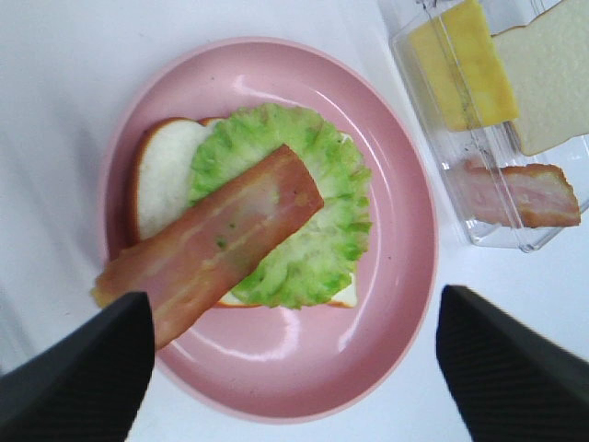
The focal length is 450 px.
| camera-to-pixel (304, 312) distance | 27.6 cm |
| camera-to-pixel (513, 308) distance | 37.9 cm |
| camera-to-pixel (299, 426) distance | 26.9 cm |
